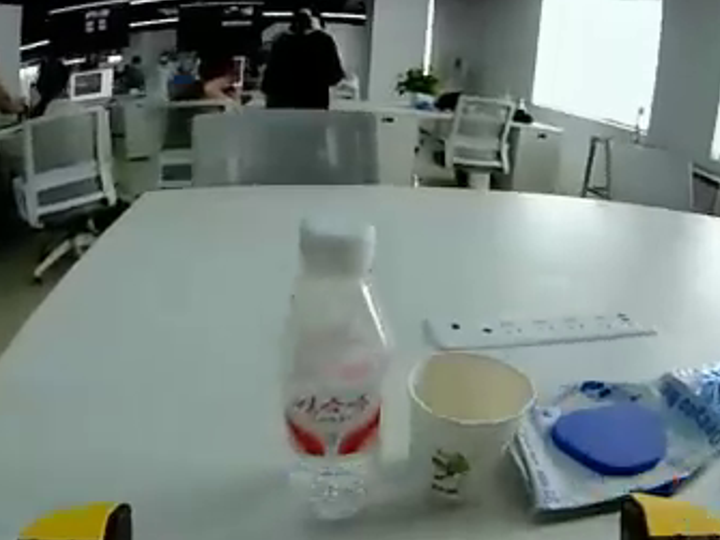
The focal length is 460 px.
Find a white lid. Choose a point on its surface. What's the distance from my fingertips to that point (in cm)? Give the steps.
Where the fingertips would meet: pixel (367, 481), depth ~ 12.4 cm
White lid: pixel (336, 246), depth ~ 17.8 cm
Forward = object depth - fingertip depth = 17.8 - 12.4 = 5.4 cm
Right of the fingertips ~ -1.3 cm
Down from the fingertips ~ -7.4 cm
Total distance = sqrt(forward**2 + right**2 + down**2) = sqrt(5.4**2 + (-1.3)**2 + (-7.4)**2) = 9.3 cm
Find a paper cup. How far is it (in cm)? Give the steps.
Pixel: (471, 399)
Edge pixels: (423, 476), (489, 357)
Span in the image = sqrt((489 - 423)**2 + (476 - 357)**2) = 136 px
Actual span ~ 8.3 cm
Distance from the camera = focal length * actual span / span in the image = 460 * 8.3 / 136 = 28.1 cm
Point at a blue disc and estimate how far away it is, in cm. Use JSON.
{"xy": [617, 439], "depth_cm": 30.3}
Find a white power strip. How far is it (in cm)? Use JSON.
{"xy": [452, 334], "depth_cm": 44.7}
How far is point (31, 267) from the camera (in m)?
2.19
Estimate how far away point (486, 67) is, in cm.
478.4
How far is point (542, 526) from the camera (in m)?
0.25
